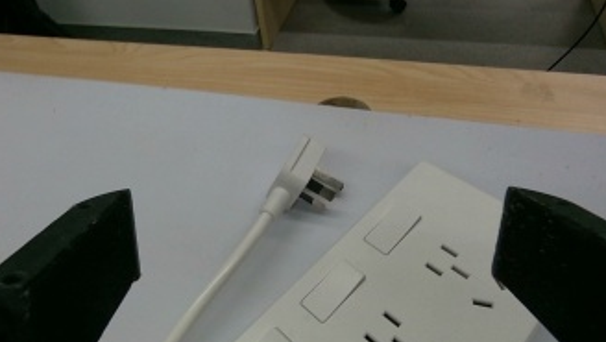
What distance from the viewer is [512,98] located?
327 mm

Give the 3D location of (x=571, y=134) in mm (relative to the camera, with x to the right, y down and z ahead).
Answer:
(172, -24, 266)

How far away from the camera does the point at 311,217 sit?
0.237m

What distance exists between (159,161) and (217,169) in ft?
0.144

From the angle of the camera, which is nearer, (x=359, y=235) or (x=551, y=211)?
(x=551, y=211)

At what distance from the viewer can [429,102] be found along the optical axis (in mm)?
333

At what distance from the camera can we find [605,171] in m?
0.245

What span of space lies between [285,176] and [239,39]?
139.4 centimetres

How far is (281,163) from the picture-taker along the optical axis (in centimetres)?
26.8

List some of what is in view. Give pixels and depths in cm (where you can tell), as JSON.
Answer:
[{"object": "power strip", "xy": [388, 317], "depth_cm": 16.9}, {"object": "cable", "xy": [207, 296]}]

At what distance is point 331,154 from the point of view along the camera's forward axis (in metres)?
0.271

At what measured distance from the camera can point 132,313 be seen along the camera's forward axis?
7.95 inches

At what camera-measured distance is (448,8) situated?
1.650 metres

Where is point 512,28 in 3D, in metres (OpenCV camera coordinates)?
(0.768, -0.522, 1.520)

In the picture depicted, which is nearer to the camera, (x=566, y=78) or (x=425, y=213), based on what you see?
(x=425, y=213)

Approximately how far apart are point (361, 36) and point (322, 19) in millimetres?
210

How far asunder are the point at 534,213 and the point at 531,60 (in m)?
1.523

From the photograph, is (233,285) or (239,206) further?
(239,206)
